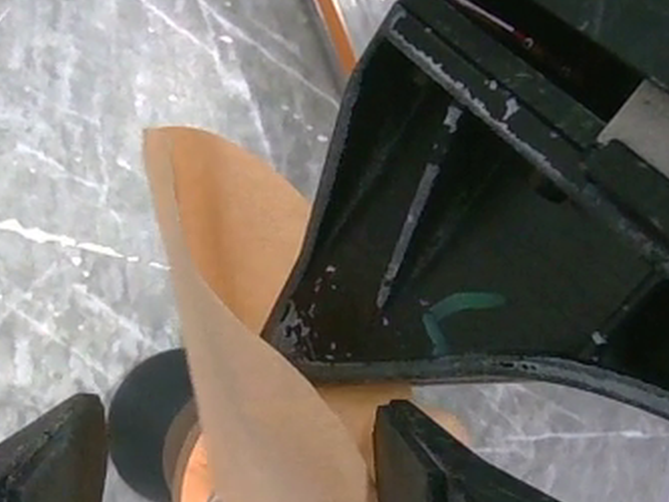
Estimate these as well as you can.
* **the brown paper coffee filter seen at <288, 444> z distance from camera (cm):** 15.5
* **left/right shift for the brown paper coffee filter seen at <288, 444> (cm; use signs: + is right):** 0.7
